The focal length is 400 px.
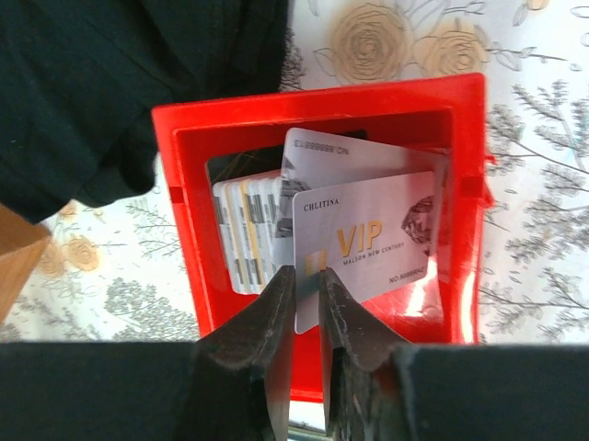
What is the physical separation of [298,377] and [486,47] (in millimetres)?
196

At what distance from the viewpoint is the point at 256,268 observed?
17.6 cm

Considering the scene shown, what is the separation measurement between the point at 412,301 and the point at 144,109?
187 mm

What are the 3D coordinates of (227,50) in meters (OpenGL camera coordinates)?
(-0.029, 0.073, -0.173)

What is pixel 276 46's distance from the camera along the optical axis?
19.3 cm

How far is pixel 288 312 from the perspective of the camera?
10.6 centimetres

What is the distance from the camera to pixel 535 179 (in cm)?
18.8

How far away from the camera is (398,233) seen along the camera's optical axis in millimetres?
167

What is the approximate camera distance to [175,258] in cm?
27.7

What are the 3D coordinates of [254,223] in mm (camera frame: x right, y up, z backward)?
(-17, -1, -169)

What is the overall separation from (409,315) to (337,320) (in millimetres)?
151

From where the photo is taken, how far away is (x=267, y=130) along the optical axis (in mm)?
166

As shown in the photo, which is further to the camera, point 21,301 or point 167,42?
point 21,301

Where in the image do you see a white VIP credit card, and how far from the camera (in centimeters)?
(366, 239), 15.7 centimeters

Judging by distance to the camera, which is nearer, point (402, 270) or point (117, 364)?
point (117, 364)

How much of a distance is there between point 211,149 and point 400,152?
3.08 inches

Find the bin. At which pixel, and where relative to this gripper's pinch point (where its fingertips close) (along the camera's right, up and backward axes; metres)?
(183, 184), offset (-0.049, 0.034, -0.011)

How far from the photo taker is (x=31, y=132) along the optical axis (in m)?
0.23

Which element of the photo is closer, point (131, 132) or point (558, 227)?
point (558, 227)
